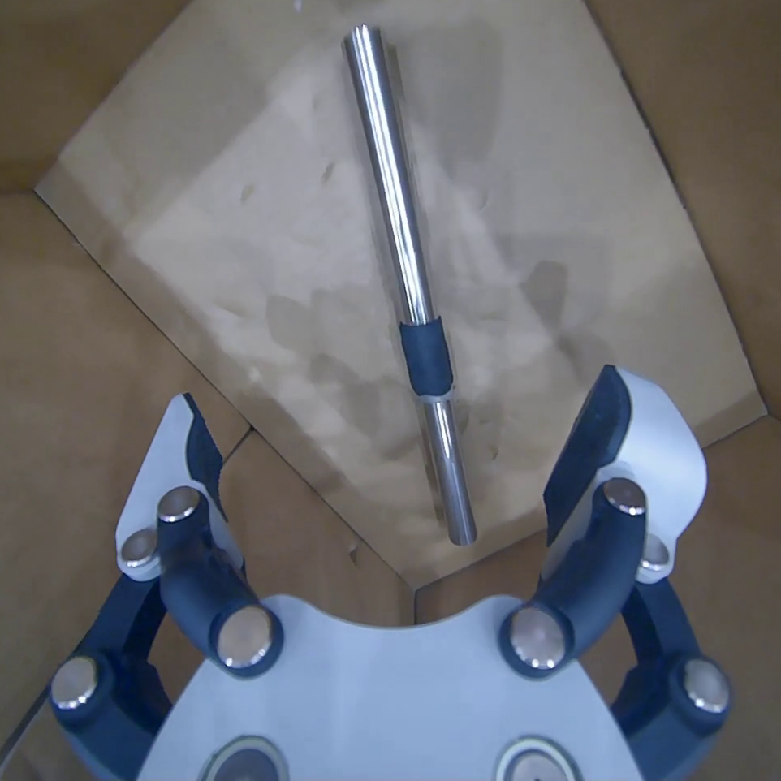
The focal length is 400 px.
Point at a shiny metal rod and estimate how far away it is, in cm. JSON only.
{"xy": [401, 249], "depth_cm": 15.3}
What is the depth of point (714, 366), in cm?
17.9
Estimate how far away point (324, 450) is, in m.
0.202
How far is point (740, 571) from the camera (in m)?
0.143
